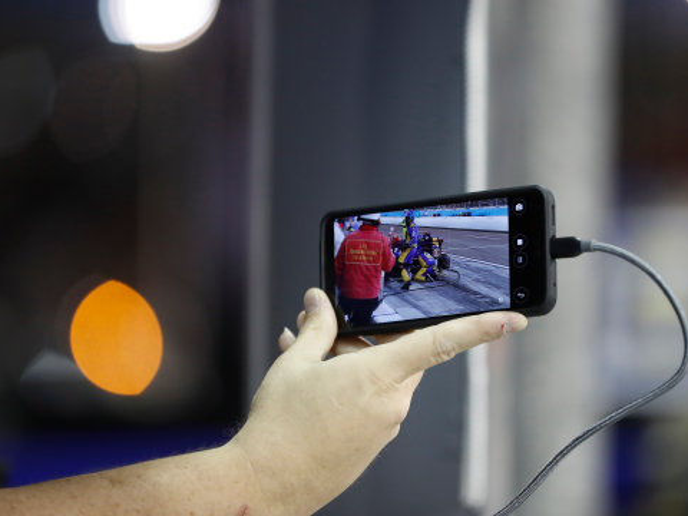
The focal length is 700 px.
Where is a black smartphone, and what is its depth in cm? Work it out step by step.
Position in the image: (439, 260)
Endpoints: (321, 277), (548, 242)
Size in the image = sqrt((548 - 321)^2 + (277 - 242)^2) = 230 px
Actual size ≈ 15.2 cm
Depth = focal length * actual size / size in the image = 700 * 15.2 / 230 = 46.3 cm
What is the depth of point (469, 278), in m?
0.45
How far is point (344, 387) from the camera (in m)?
0.41
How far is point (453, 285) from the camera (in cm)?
45.5
